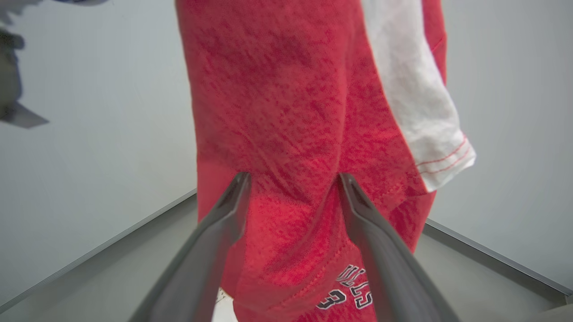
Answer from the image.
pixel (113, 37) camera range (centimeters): 36.4
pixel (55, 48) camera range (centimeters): 31.3
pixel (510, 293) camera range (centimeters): 52.3
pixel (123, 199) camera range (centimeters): 49.7
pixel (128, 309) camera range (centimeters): 45.9
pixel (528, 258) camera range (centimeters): 48.1
